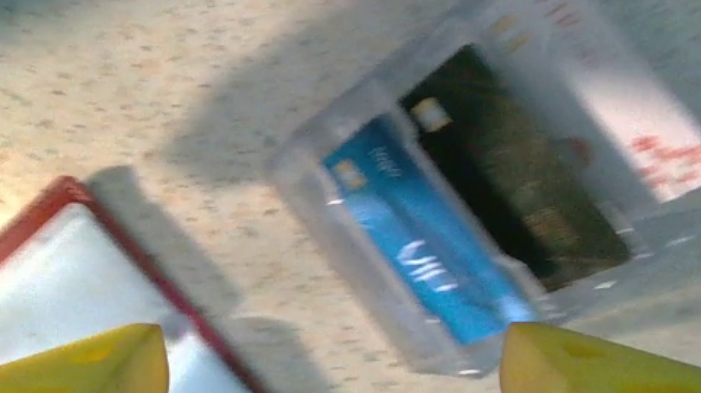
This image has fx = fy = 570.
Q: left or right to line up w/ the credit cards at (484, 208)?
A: right
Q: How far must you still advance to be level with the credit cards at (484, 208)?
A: 10.2 centimeters
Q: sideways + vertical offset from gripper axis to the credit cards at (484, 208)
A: 5.4 centimeters right, 3.8 centimeters down
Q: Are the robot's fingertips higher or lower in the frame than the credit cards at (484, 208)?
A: lower
